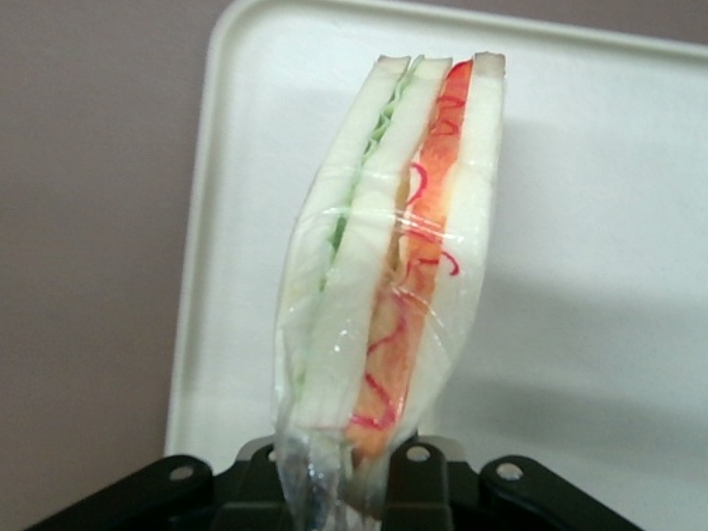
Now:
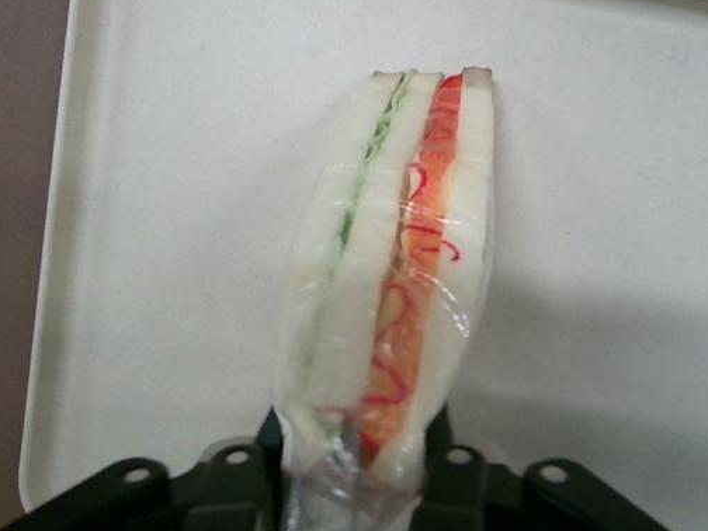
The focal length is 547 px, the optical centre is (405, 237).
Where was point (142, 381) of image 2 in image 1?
[264, 380]
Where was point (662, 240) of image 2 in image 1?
[699, 257]
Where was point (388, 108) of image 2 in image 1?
moved
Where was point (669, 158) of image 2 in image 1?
[704, 189]
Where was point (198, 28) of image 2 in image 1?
[312, 88]
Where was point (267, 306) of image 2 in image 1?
hidden
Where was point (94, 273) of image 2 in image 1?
[224, 291]
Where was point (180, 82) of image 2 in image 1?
[296, 132]
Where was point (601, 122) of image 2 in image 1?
[647, 161]
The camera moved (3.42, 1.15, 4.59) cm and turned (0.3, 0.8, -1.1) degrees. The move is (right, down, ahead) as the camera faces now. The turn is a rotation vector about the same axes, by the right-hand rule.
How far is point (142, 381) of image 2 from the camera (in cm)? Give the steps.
Same point in image 1: (264, 380)
Lens distortion: small
With the camera's turn undone = (264, 380) rotated by (-0.3, -0.8, 1.1) degrees = (253, 381)
Disparity in x = 253 - 142 = 111 px
Pixels from centre = 253 - 405 = -152 px
Depth = (focal length · move right - pixels from centre · move ahead) / disparity = (547 · 3.42 - (-152) · 4.59) / 111 = (1870.74 - (-697.68)) / 111 = 2568.42 / 111 = 23.1 cm
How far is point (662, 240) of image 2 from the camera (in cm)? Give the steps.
Same point in image 1: (699, 257)
Lens distortion: small
With the camera's turn undone = (699, 257) rotated by (-0.3, -0.8, 1.1) degrees = (689, 265)
Disparity in x = 689 - 662 = 27 px
Pixels from centre = 689 - 405 = 284 px
Depth = (focal length · move right - pixels from centre · move ahead) / disparity = (547 · 3.42 - 284 · 4.59) / 27 = (1870.74 - 1303.56) / 27 = 567.18 / 27 = 21.0 cm
